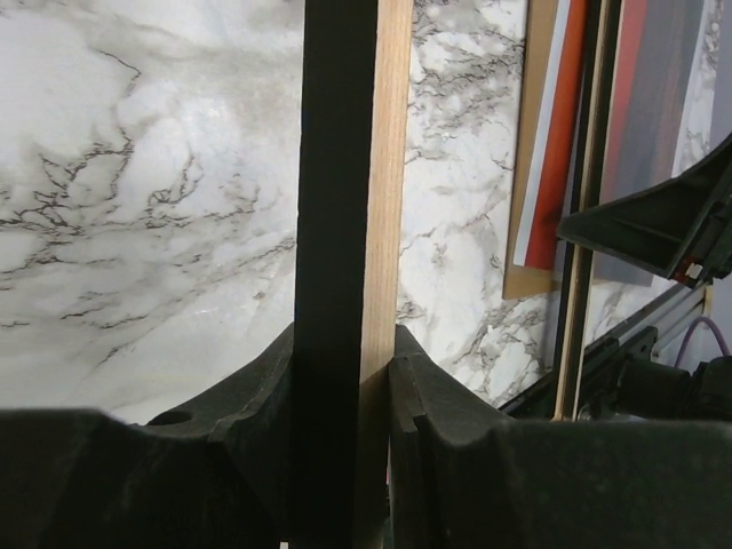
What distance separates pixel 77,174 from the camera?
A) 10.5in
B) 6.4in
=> B)
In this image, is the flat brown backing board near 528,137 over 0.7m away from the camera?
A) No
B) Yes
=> A)
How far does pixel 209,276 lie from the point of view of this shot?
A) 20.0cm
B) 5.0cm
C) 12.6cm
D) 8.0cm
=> A)
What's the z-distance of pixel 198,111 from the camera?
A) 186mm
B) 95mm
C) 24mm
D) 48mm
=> A)
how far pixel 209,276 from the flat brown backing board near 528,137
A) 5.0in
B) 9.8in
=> B)
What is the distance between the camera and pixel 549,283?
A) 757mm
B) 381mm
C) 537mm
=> B)
